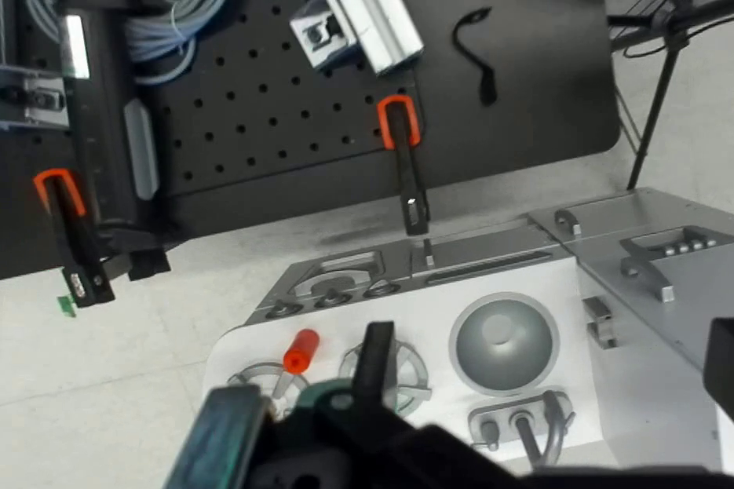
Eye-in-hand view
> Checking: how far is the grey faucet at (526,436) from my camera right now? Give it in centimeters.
The camera is 84.9 cm from the grey faucet at (526,436).
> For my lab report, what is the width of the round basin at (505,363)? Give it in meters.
0.158 m wide.
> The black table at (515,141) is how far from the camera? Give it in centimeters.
The camera is 46.3 cm from the black table at (515,141).
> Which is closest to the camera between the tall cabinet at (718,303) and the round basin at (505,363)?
Looks like the tall cabinet.
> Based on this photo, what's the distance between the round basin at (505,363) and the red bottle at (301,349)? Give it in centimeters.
30.3 cm or so.
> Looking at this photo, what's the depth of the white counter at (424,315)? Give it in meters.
Maybe 0.840 m.
